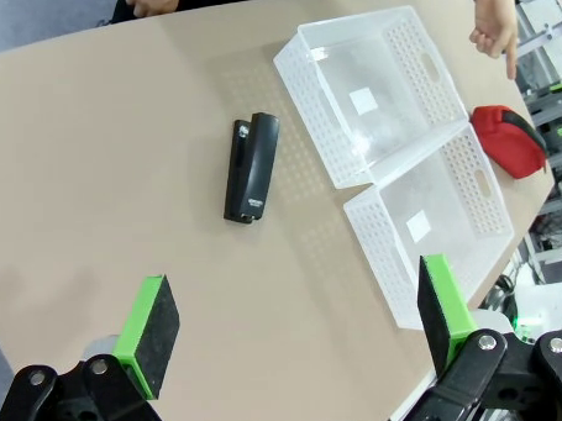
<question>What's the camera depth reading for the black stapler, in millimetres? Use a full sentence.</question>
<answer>The black stapler is at a depth of 461 mm.</answer>
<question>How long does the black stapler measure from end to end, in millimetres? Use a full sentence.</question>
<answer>At its longest, the black stapler measures roughly 116 mm.</answer>
